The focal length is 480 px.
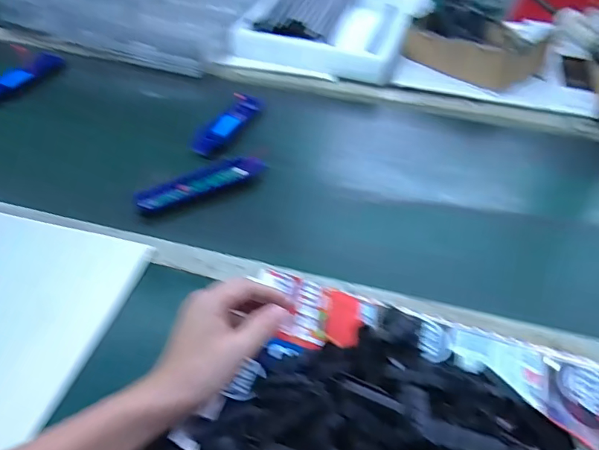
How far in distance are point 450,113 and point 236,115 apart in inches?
13.92

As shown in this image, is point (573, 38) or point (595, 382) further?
point (573, 38)

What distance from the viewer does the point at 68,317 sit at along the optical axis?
0.68 metres

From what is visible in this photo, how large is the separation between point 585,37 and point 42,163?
2.977 feet

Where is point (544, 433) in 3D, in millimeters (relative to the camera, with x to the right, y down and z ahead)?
(191, 163, 384)

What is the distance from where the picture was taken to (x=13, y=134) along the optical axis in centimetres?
67.0

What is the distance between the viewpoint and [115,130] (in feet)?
2.81

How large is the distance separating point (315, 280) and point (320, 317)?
0.04m

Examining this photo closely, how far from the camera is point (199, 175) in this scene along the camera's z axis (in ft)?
2.05

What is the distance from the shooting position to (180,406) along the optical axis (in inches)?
13.48

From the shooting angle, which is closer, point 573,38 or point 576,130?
point 576,130

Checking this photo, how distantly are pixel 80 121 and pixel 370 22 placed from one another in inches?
23.72

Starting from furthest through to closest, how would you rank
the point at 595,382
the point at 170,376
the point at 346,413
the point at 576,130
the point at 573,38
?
the point at 573,38, the point at 576,130, the point at 595,382, the point at 170,376, the point at 346,413

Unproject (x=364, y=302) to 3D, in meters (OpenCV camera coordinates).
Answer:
(0.065, 0.077, 0.480)

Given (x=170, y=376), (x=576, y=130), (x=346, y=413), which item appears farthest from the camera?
(x=576, y=130)

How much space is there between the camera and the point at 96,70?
0.91 metres

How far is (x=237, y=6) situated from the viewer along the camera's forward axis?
95.4cm

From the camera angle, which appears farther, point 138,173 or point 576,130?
point 138,173

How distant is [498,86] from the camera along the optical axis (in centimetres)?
83.5

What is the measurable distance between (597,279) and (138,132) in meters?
0.80

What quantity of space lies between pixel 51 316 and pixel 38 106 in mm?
353

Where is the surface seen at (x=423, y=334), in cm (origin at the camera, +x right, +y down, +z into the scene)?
(11.4, 10.2, 45.0)

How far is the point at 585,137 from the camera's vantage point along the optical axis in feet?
2.49
